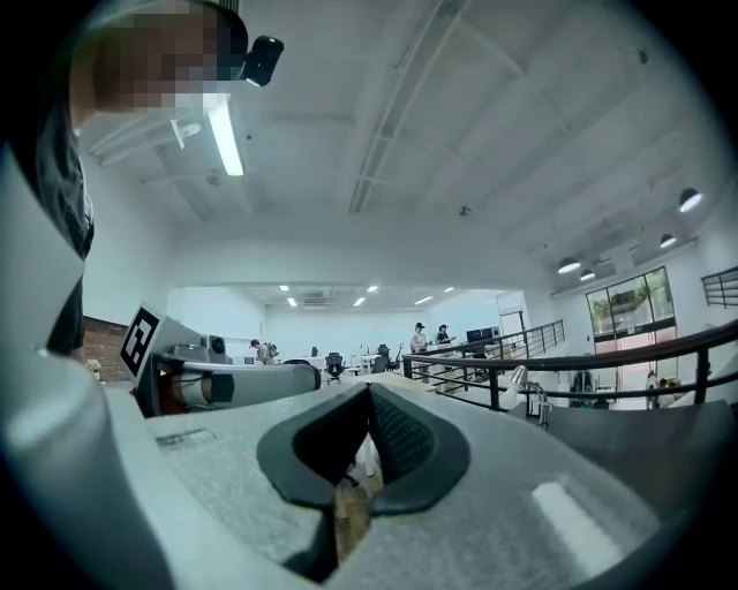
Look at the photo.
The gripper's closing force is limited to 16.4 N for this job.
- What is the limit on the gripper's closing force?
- 16.4 N
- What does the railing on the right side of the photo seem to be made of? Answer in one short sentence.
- The railing seems to be made of dark painted metal.
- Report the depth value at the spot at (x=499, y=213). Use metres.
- 3.09m
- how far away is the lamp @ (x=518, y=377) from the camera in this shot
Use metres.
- 0.38m
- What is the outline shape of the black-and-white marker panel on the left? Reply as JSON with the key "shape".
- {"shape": "four-sided"}
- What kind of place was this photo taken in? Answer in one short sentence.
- It was taken in a large, open indoor workspace with white walls and a high ceiling.
